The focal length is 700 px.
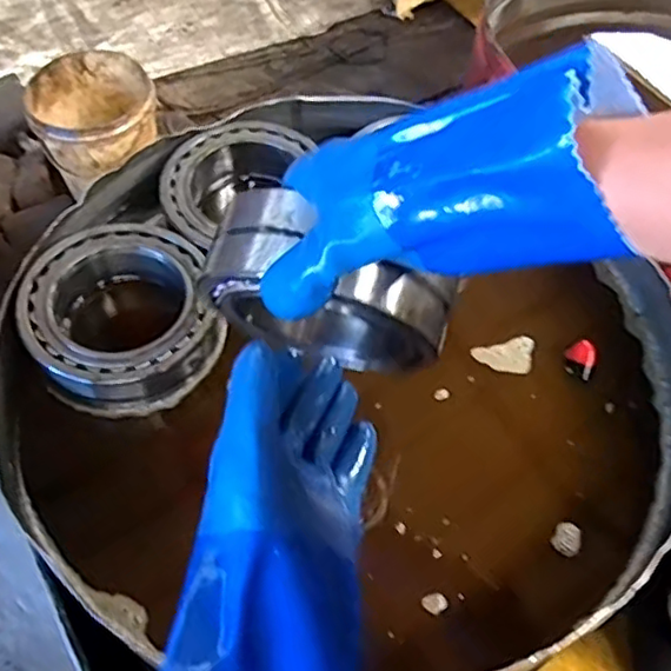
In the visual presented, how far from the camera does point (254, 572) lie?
1.046ft

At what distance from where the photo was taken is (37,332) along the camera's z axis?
0.570 metres

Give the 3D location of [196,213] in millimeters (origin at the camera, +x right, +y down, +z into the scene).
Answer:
(-129, -113, 654)

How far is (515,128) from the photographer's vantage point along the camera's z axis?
30.8cm

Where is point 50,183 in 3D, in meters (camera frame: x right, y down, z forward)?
(-0.436, -0.233, 1.076)

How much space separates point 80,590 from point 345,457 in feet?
0.745

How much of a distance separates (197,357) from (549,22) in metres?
0.788

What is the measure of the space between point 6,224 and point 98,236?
488 mm

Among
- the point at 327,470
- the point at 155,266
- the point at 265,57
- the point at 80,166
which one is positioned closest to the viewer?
the point at 327,470

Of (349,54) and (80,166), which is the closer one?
(80,166)

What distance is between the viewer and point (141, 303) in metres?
0.665

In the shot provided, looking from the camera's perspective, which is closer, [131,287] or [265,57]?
[131,287]

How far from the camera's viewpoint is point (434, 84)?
4.286 ft

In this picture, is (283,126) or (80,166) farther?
(80,166)

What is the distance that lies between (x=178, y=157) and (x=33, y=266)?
182 mm

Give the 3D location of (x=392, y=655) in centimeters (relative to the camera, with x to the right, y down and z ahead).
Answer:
(4.1, 22.7, 50.1)

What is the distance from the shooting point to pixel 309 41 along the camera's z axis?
1.351 m

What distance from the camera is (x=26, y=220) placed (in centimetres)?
104.5

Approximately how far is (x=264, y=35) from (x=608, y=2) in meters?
0.621

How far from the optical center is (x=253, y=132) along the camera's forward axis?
0.705 metres

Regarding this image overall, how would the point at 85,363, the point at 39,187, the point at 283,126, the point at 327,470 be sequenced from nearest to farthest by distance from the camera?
the point at 327,470
the point at 85,363
the point at 283,126
the point at 39,187

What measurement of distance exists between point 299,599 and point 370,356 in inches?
9.40

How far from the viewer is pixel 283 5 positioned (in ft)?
4.625
